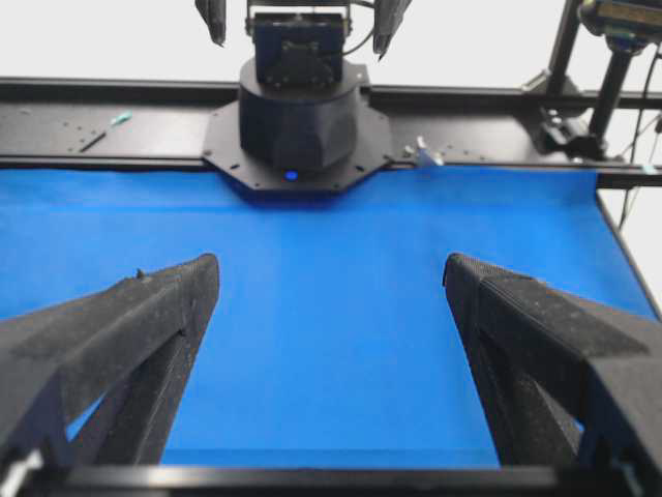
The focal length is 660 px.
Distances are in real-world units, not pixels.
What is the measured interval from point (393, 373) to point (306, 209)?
0.205 m

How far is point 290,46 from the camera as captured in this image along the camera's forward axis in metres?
0.617

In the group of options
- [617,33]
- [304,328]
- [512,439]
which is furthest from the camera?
[304,328]

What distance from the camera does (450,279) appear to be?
0.526 ft

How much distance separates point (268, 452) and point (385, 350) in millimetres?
129

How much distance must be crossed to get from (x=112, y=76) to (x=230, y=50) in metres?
0.180

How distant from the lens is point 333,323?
0.548 m

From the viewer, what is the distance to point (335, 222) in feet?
2.099

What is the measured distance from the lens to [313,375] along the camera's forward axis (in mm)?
509

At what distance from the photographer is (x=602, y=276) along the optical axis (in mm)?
598

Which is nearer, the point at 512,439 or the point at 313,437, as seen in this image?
the point at 512,439

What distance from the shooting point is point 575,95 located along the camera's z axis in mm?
810

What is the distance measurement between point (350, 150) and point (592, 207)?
25.3cm

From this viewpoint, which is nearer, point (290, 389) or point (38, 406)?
point (38, 406)

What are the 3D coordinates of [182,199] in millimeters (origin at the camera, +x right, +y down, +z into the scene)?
(-137, -45, 657)

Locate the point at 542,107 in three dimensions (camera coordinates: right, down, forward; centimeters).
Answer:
(27.6, -16.9, 81.5)

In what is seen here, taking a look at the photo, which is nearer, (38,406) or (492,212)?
(38,406)

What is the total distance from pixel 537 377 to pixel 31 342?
8.0 centimetres

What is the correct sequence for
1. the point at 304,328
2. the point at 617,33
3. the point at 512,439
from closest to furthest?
the point at 512,439, the point at 617,33, the point at 304,328

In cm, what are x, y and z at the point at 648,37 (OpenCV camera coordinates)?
(22.3, -14.0, 44.5)

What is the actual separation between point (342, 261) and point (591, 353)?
0.509 metres

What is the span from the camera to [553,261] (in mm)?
611

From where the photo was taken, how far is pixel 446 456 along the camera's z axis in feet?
1.510
